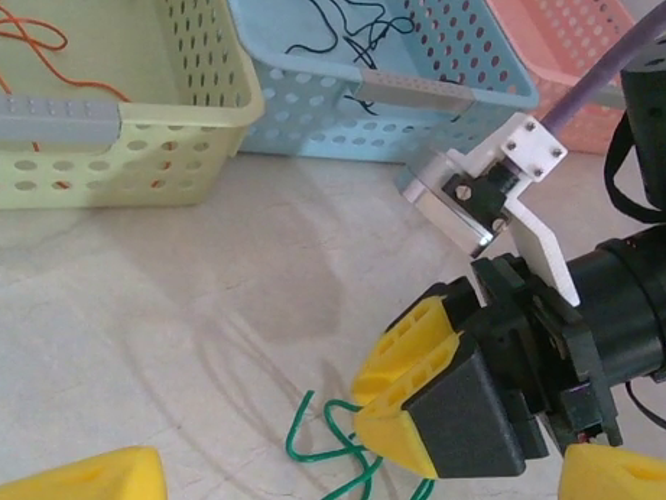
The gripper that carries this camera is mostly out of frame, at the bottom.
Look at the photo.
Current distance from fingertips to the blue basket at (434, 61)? 41.8 cm
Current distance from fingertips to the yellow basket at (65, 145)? 20.4 cm
